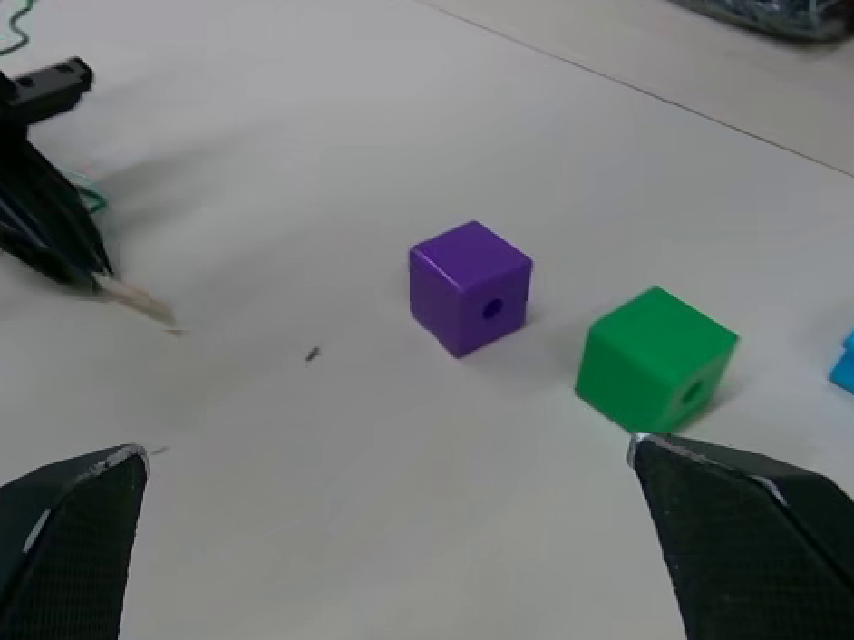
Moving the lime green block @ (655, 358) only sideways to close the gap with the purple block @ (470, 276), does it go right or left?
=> Left
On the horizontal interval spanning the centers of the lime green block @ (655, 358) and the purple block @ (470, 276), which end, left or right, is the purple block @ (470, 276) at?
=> Left
